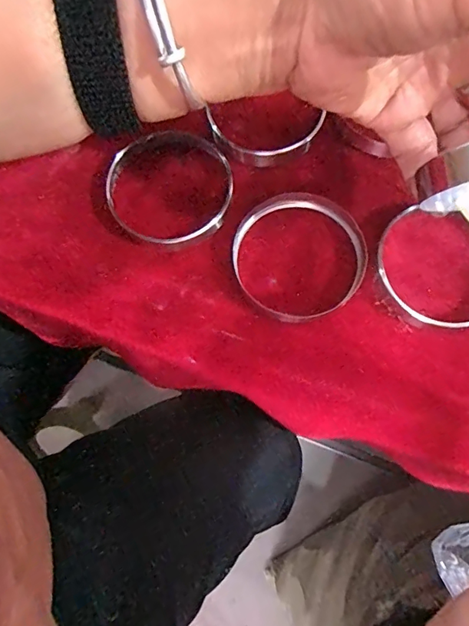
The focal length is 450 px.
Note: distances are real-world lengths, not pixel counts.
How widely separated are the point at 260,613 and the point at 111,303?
82.1 centimetres

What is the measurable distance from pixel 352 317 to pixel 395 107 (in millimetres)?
103

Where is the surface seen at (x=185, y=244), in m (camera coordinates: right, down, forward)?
(-0.028, -0.039, 0.257)

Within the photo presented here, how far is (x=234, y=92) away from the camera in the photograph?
17.3cm

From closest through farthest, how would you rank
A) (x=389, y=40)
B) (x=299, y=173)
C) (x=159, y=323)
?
(x=389, y=40) → (x=159, y=323) → (x=299, y=173)

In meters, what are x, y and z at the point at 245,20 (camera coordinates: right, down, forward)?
(0.004, -0.098, 0.151)

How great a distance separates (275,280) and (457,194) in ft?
0.321

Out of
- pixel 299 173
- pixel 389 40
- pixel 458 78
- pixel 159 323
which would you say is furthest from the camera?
pixel 299 173

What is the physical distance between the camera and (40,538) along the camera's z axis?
30.5 centimetres

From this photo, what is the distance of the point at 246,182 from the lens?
267mm

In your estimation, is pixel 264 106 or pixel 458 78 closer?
pixel 458 78

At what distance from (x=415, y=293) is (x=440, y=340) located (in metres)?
0.029

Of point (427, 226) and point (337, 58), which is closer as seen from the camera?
point (337, 58)

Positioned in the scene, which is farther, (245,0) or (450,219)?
(450,219)

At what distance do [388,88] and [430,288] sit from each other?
4.35 inches

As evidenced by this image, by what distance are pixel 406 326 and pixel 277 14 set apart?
0.528 feet

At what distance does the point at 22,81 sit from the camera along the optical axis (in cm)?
15.6

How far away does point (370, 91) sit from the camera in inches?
6.93

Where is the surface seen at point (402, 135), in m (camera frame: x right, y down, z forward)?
(0.075, -0.079, 0.201)

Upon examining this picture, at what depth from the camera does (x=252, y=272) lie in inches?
9.95

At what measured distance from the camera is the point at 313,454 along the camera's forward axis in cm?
91.9

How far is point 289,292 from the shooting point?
9.78 inches

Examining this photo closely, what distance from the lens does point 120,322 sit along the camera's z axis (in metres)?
0.247
